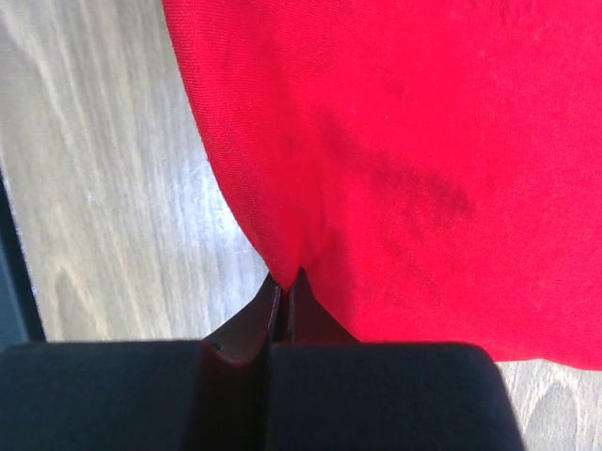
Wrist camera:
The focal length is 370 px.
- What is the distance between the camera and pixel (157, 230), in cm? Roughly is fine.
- 17 cm
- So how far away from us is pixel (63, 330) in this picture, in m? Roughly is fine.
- 0.18 m
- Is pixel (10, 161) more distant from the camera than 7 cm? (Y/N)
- Y
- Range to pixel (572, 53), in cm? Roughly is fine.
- 12 cm
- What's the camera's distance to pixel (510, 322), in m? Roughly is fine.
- 0.16 m
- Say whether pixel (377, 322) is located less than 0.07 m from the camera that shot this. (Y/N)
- N
